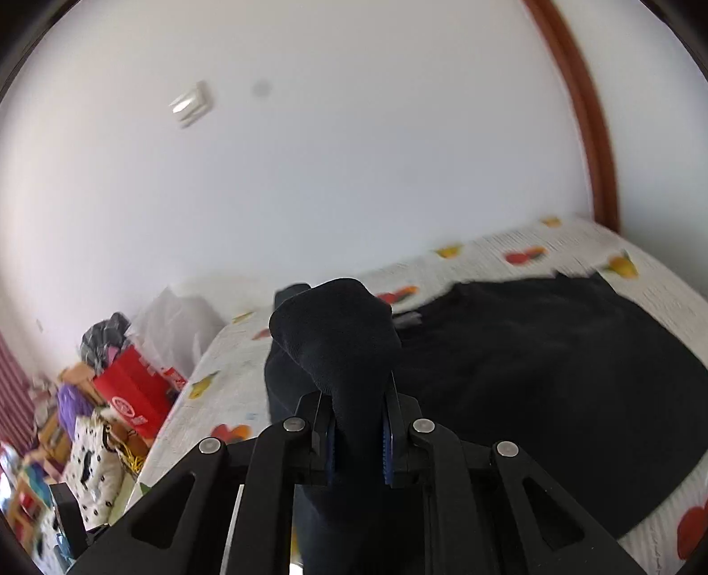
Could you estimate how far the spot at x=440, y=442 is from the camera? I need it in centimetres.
6.5cm
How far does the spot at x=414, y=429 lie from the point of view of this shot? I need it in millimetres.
71mm
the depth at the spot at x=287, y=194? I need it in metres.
0.527m
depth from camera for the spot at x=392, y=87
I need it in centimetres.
42.1cm
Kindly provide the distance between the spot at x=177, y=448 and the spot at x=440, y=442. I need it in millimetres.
447mm
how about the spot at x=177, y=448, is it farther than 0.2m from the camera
Yes
